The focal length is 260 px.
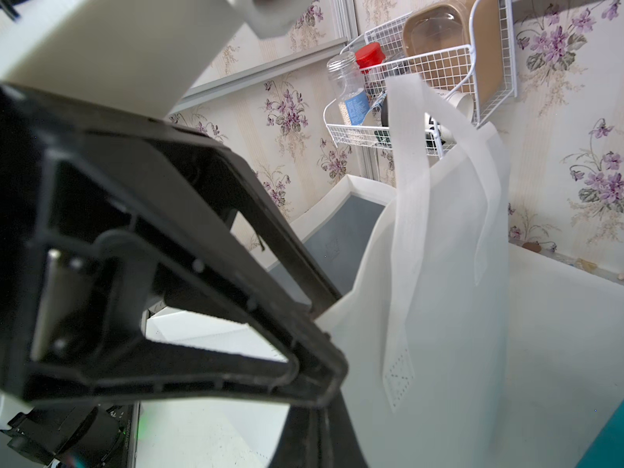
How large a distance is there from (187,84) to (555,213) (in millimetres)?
597

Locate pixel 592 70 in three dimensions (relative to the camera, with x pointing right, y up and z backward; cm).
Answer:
(38.5, 20.9, -35.6)

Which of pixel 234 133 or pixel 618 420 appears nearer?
pixel 618 420

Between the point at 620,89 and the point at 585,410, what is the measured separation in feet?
1.24

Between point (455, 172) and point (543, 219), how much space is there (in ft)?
1.58

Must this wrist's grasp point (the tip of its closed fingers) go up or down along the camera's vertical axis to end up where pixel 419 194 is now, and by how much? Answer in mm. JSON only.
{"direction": "up", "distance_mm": 66}

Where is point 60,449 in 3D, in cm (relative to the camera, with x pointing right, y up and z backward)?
(-32.3, -25.8, -33.9)

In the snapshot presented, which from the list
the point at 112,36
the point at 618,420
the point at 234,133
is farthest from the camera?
the point at 234,133

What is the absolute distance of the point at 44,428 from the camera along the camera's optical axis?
0.32 meters

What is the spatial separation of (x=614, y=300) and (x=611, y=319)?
0.04 meters

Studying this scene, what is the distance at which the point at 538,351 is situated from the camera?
0.34 metres

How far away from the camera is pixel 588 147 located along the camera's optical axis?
390 millimetres

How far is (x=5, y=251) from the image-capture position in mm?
57

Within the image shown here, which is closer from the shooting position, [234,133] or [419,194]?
[419,194]

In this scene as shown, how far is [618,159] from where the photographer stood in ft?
1.21

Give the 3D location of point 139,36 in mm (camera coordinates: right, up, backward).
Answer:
(-46, 49, -69)

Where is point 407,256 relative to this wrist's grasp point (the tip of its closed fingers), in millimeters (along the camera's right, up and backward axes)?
(40, 41, -16)

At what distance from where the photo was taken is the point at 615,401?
11.07 inches

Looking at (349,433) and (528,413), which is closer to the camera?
(349,433)

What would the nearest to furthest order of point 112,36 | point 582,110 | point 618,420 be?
point 112,36 → point 618,420 → point 582,110

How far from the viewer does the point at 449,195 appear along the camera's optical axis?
136 millimetres

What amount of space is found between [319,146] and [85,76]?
70.7cm

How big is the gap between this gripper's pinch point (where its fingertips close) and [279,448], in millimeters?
34

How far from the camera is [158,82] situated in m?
0.09

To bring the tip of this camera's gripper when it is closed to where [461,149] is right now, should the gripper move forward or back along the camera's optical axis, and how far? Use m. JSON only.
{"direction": "forward", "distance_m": 0.051}

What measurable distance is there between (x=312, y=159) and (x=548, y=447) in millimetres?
670

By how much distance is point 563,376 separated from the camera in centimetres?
31.2
